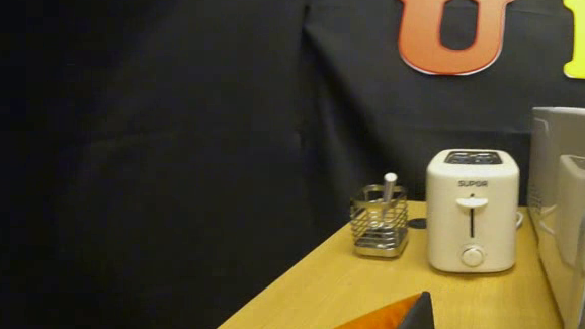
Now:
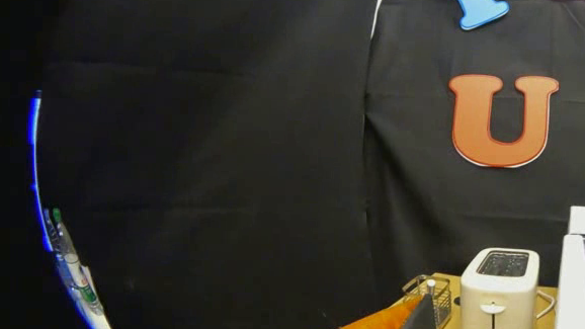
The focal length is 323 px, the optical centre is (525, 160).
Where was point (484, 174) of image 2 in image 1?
[431, 83]
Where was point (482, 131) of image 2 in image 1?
[431, 38]
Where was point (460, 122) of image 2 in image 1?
[407, 30]
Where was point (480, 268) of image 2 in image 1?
[446, 161]
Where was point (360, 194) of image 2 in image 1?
[294, 115]
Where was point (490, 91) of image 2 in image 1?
[441, 0]
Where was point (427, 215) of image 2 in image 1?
[368, 135]
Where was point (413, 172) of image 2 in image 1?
[353, 87]
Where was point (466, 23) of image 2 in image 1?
out of view
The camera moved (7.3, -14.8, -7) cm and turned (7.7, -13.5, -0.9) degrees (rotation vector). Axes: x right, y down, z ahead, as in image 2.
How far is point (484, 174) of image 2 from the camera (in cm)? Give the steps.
Same point in image 1: (431, 83)
Lens distortion: too large to triangulate
Depth ≈ 87.6 cm
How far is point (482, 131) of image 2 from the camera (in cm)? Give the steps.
Same point in image 1: (431, 38)
Lens distortion: too large to triangulate
Depth ≈ 88.4 cm
